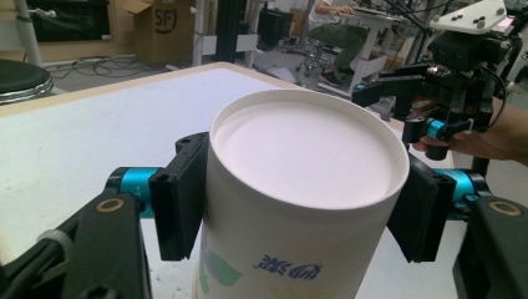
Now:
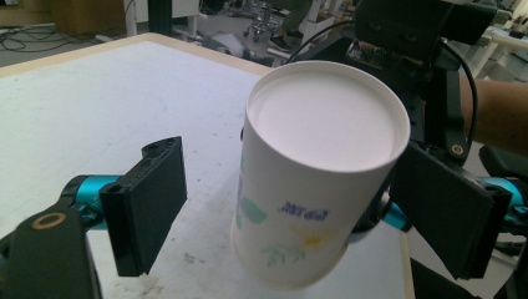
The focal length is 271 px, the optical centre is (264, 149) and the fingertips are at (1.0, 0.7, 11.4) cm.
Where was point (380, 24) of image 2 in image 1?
[444, 50]
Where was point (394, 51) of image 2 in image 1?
[455, 70]
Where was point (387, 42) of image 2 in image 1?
[449, 63]
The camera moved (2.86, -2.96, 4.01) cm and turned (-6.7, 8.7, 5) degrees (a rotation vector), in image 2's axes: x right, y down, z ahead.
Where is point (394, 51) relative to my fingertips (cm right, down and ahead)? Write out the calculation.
Match in image 1: (455, 70)
Lens distortion: small
With the camera's turn undone = (455, 70) rotated by (6.7, -8.7, -5) degrees = (397, 29)
Disparity in y = 29 - 51 = -22 px
Pixels from centre = 29 - 149 = -120 px
Depth = (focal length * move down - pixels from centre * move ahead) / disparity = (271 * (-2.96) - (-120) * 4.01) / (-22) = (-802.16 - (-481.2)) / (-22) = -320.96 / (-22) = 14.6 cm
Right of the camera = (x - centre x) * depth / focal length = (394 - 264) * 14.6 / 271 = 7.0 cm
Down from the camera = (y - centre y) * depth / focal length = (51 - 149) * 14.6 / 271 = -5.3 cm
From the fingertips = (right, down, depth) - fingertips = (7.0, -5.3, 14.6) - (1.0, 0.7, 11.4) = (6.0, -6.0, 3.2) cm
Between the fingers? no
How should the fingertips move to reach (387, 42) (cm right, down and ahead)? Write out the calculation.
Match in image 1: (449, 63)
Lens distortion: small
With the camera's turn undone = (449, 63) rotated by (6.7, -8.7, -5) degrees = (392, 22)
Disparity in y = 22 - 42 = -20 px
Pixels from centre = 22 - 149 = -127 px
Depth = (focal length * move down - pixels from centre * move ahead) / disparity = (271 * (-2.96) - (-127) * 4.01) / (-20) = (-802.16 - (-509.27)) / (-20) = -292.89 / (-20) = 14.6 cm
Right of the camera = (x - centre x) * depth / focal length = (387 - 264) * 14.6 / 271 = 6.6 cm
Down from the camera = (y - centre y) * depth / focal length = (42 - 149) * 14.6 / 271 = -5.8 cm
From the fingertips = (right, down, depth) - fingertips = (6.6, -5.8, 14.6) - (1.0, 0.7, 11.4) = (5.6, -6.5, 3.2) cm
Between the fingers? no
